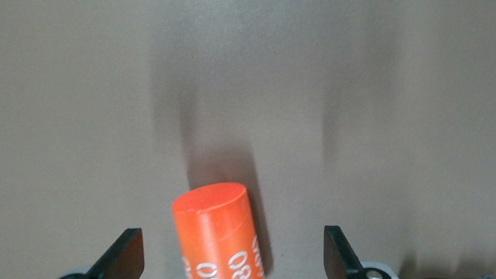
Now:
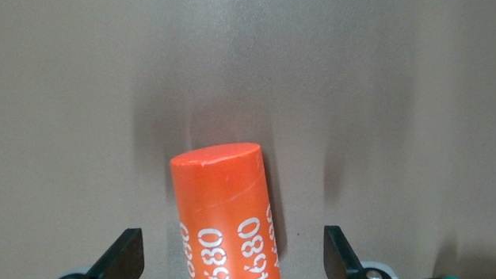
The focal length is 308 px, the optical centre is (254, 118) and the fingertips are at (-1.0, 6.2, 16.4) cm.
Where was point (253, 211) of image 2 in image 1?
[241, 246]
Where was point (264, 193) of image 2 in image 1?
[250, 230]
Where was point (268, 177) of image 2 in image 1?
[254, 210]
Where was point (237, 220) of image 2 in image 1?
[228, 255]
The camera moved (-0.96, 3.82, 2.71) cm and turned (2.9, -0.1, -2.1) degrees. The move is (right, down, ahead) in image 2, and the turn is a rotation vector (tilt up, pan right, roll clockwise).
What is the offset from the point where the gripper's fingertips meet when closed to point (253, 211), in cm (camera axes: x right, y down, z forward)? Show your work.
Match in image 1: (241, 246)
Lens distortion: small
With the camera's turn undone = (241, 246) rotated by (-2.9, 0.1, 2.1) degrees = (236, 264)
Shift in y = 264 − 211 = 53 px
Pixels from centre = 264 − 118 = 146 px
Depth = (focal length × move down − pixels from centre × move ahead) ÷ shift = (308 × 3.82 − 146 × 2.71) ÷ 53 = (1176.56 − 395.66) ÷ 53 = 780.9 ÷ 53 = 14.7 cm
Right of the camera = (x − centre x) × depth ÷ focal length = (253 − 254) × 14.7 ÷ 308 = 0.0 cm
Down from the camera = (y − centre y) × depth ÷ focal length = (211 − 118) × 14.7 ÷ 308 = 4.4 cm
Offset = (right, down, depth) − fingertips = (0.0, 4.4, 14.7) − (-1.0, 6.2, 16.4) = (1.0, -1.8, -1.7) cm
Between the fingers? no
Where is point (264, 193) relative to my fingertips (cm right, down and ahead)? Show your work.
Match in image 1: (250, 230)
Lens distortion: small
With the camera's turn undone = (250, 230) rotated by (-2.9, 0.1, 2.1) degrees = (246, 248)
Shift in y = 248 − 193 = 55 px
Pixels from centre = 248 − 118 = 130 px
Depth = (focal length × move down − pixels from centre × move ahead) ÷ shift = (308 × 3.82 − 130 × 2.71) ÷ 55 = (1176.56 − 352.3) ÷ 55 = 824.26 ÷ 55 = 15.0 cm
Right of the camera = (x − centre x) × depth ÷ focal length = (264 − 254) × 15.0 ÷ 308 = 0.5 cm
Down from the camera = (y − centre y) × depth ÷ focal length = (193 − 118) × 15.0 ÷ 308 = 3.7 cm
Offset = (right, down, depth) − fingertips = (0.5, 3.7, 15.0) − (-1.0, 6.2, 16.4) = (1.5, -2.5, -1.4) cm
Between the fingers? no
